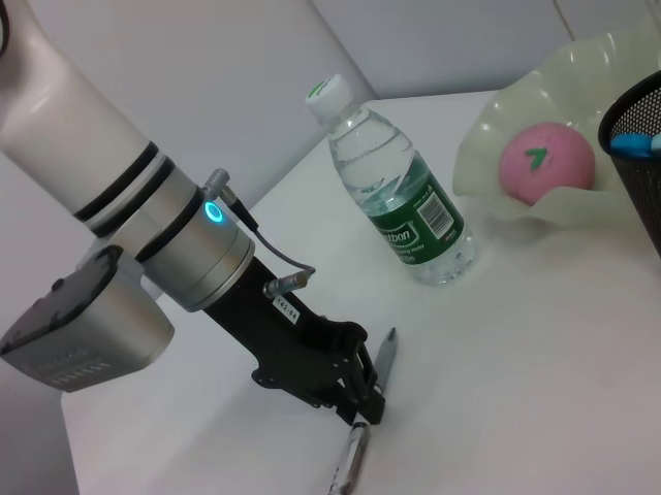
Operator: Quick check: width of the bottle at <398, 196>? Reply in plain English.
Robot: About 5.9cm, judging by the image.
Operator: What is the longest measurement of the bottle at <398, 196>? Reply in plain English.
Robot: around 18.1cm
